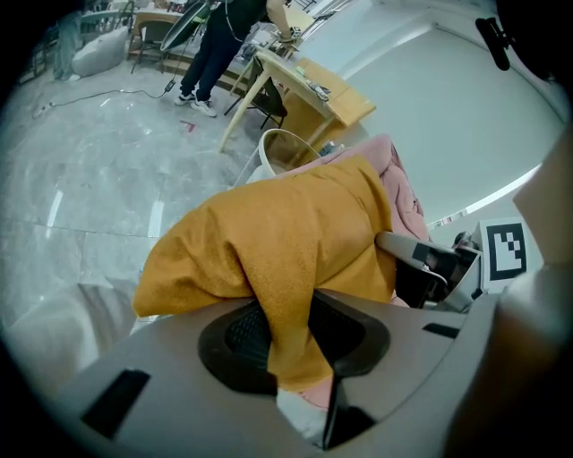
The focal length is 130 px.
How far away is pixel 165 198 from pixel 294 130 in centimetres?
129.4

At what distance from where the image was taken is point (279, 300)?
78 millimetres

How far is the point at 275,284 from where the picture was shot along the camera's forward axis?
3.10 inches

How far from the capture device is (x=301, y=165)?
3.884 feet

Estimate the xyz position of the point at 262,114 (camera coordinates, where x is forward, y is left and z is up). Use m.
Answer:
(1.568, 0.351, 1.594)

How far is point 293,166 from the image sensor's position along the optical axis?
1.25 meters

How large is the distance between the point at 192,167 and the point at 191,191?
0.20 metres

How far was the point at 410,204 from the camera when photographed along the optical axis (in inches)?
16.32

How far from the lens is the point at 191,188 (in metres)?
0.72

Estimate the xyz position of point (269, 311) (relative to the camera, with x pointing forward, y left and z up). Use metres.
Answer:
(0.076, 0.012, -0.052)

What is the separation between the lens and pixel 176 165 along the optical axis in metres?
0.69

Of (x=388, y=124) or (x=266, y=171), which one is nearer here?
(x=266, y=171)

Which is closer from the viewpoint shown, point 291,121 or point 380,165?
point 380,165

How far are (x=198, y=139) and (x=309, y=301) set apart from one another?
128.8cm

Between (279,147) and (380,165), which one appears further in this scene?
(279,147)

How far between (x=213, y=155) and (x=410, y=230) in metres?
1.29

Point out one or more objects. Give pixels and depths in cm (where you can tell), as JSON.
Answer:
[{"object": "cushion", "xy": [287, 233]}, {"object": "round basket", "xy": [281, 148], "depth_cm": 119.7}, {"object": "wooden table", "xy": [313, 85]}]

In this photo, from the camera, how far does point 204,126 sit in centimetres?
91.0
